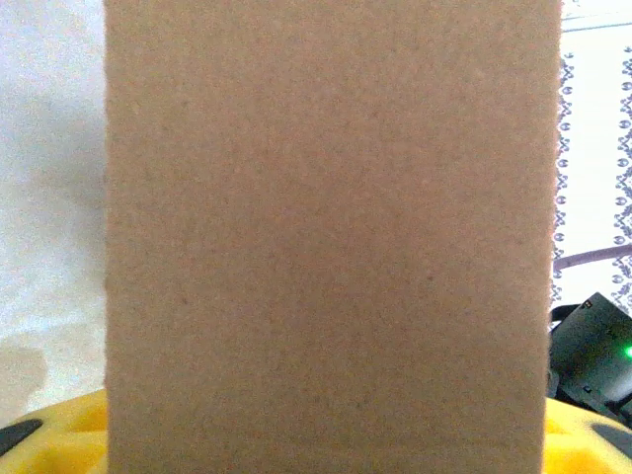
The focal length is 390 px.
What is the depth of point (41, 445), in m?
0.057
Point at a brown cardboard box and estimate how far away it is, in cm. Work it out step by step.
Location: (330, 183)
Edge pixels: (109, 236), (548, 236)
Apparent span = 548 - 109 = 439 px
Actual span ≈ 5.5 cm
Distance from the camera = focal length · actual span / apparent span = 390 · 5.5 / 439 = 4.9 cm
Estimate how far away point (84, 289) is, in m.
0.102
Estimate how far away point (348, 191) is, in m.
0.048
